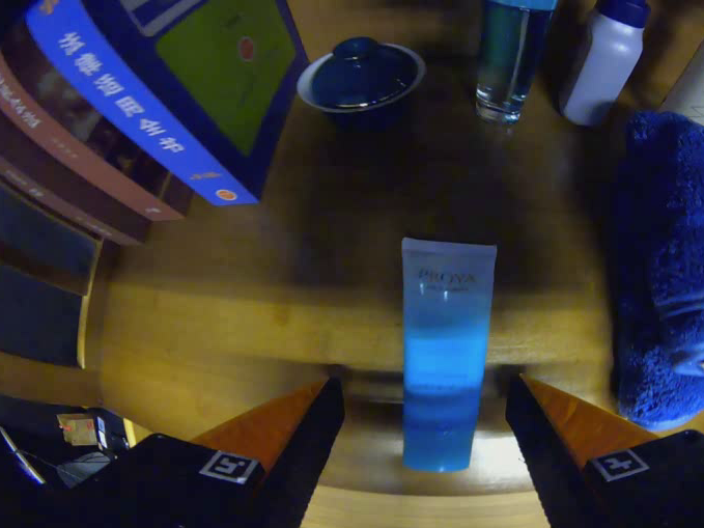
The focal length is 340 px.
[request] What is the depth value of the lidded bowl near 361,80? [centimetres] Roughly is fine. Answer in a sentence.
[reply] The z-distance from the camera to the lidded bowl near 361,80 is 16 cm.
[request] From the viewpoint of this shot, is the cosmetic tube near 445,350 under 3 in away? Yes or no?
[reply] no
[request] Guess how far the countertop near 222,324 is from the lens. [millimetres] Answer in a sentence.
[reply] From the viewpoint of this photo, the countertop near 222,324 is 192 mm away.
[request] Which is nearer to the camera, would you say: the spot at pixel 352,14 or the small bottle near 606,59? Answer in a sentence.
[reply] Comparing the spot at pixel 352,14 and the small bottle near 606,59, the smaller distance from the camera belongs to the small bottle near 606,59.
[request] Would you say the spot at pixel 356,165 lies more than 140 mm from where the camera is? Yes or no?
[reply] yes
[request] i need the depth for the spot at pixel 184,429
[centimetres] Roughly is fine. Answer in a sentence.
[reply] The distance from the camera to the spot at pixel 184,429 is 18 cm.
